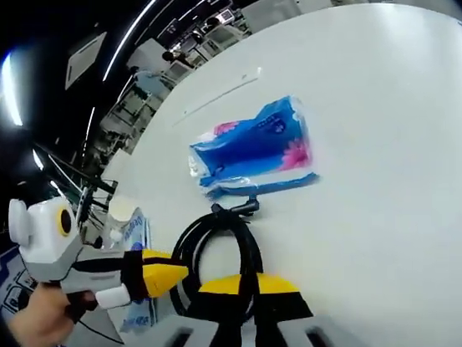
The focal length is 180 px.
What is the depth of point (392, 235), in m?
0.08
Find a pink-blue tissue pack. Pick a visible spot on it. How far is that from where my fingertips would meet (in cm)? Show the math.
Where the fingertips would meet: pixel (259, 268), depth ≈ 12.8 cm
Pink-blue tissue pack: pixel (261, 155), depth ≈ 17.4 cm
Forward = object depth - fingertip depth = 17.4 - 12.8 = 4.6 cm
Right of the fingertips ≈ 0.5 cm
Down from the fingertips ≈ -9.7 cm
Distance = √(forward² + right² + down²) = √(4.6² + 0.5² + (-9.7)²) = 10.7 cm
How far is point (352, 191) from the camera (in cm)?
11.4
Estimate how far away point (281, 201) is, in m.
0.15
